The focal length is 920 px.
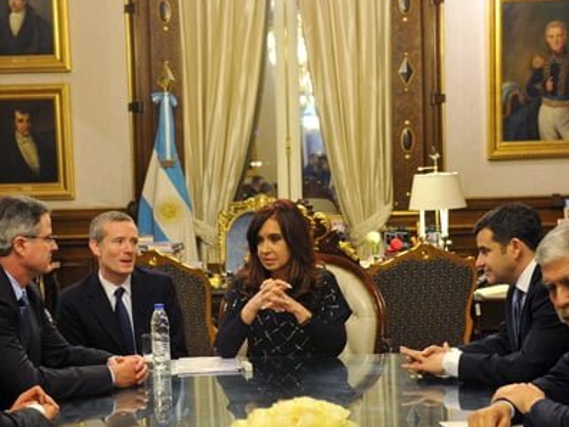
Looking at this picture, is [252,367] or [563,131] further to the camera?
[563,131]

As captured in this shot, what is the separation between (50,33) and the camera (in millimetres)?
7973

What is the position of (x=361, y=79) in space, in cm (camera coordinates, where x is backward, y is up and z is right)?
(-810, 117, 68)

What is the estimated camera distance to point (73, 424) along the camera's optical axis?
273 centimetres

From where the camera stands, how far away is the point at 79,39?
8.02 meters

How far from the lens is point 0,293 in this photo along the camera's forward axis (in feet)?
9.97

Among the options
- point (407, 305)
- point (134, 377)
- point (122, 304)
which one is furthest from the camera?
point (407, 305)

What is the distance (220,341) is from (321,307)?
0.45 metres

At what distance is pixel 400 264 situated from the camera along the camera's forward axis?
5232mm

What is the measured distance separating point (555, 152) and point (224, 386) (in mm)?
5641

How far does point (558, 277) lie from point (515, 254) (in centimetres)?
88

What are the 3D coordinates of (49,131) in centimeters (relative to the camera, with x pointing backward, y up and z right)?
(-804, 72, -206)

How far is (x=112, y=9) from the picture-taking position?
26.3 feet

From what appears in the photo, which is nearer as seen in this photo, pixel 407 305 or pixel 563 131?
pixel 407 305

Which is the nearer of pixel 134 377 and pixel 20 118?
pixel 134 377

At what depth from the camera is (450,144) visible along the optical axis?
26.8 feet

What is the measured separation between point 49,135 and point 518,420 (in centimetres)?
619

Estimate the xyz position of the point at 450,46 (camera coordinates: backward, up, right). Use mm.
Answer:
(-8097, 1454, 1447)

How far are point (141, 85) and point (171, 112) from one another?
1.24ft

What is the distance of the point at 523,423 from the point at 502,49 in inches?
234

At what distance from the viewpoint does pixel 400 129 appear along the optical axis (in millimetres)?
8150

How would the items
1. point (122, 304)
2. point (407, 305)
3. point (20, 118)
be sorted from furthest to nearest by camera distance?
point (20, 118)
point (407, 305)
point (122, 304)

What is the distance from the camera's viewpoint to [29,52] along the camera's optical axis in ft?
26.1
